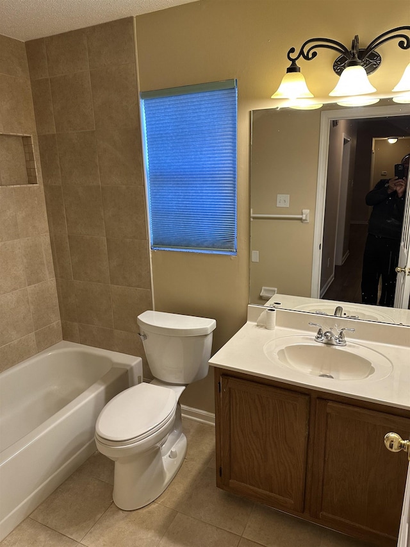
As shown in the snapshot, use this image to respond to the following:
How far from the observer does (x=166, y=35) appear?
6.52 ft

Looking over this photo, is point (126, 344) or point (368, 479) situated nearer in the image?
point (368, 479)

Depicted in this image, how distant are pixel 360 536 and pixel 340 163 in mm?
1634

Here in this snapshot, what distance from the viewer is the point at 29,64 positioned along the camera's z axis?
7.85 feet

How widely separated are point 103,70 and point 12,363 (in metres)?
1.93

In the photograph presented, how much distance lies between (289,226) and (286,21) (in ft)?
3.09

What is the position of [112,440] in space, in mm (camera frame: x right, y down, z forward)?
(-417, 754, 1692)

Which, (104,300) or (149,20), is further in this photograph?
(104,300)

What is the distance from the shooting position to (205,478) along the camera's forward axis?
2061 millimetres

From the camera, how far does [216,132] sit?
2004 mm

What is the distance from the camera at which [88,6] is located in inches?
73.8

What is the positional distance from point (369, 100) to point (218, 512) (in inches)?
81.1

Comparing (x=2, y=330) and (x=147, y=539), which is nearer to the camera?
(x=147, y=539)

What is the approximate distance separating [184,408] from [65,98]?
214 cm

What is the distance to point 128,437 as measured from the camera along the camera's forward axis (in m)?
1.70

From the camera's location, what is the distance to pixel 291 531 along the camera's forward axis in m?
1.74

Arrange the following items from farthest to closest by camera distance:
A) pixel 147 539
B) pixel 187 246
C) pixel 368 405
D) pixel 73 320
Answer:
pixel 73 320 > pixel 187 246 > pixel 147 539 > pixel 368 405

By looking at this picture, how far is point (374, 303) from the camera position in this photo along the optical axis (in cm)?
184

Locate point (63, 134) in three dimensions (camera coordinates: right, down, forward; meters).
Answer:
(-0.91, -0.89, 2.42)

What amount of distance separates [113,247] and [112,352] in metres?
0.73

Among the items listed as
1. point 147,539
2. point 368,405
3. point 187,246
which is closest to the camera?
point 368,405

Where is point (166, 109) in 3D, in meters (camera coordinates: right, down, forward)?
(-0.21, -0.91, 2.09)

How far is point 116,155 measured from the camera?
2.28 meters
